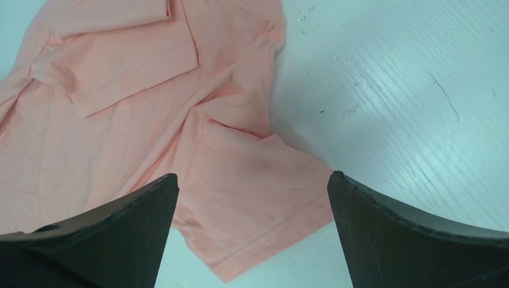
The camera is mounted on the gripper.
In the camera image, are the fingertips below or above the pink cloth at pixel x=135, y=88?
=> below
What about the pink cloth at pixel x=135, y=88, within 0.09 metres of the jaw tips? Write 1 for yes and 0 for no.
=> 0
